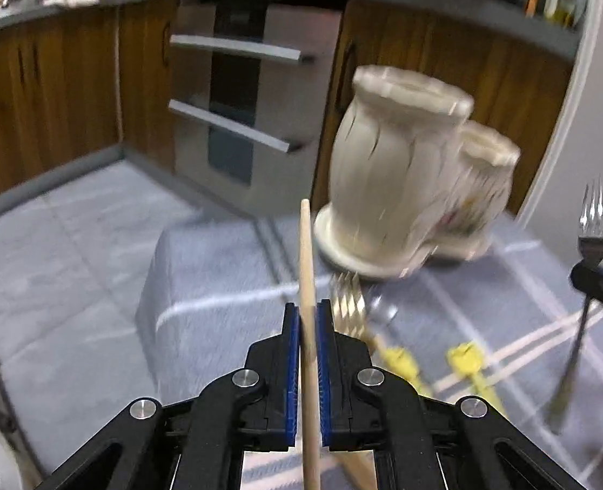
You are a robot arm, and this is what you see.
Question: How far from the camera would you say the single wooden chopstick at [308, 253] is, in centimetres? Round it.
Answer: The single wooden chopstick at [308, 253] lies at roughly 15 centimetres from the camera.

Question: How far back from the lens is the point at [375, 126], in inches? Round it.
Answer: In camera coordinates, the point at [375, 126] has a depth of 8 inches.

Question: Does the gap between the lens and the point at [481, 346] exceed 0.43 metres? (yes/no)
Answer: No

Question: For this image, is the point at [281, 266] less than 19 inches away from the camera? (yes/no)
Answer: Yes

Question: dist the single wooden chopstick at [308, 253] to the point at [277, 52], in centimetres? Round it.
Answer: In the real scene, the single wooden chopstick at [308, 253] and the point at [277, 52] are separated by 62 centimetres, point to point.

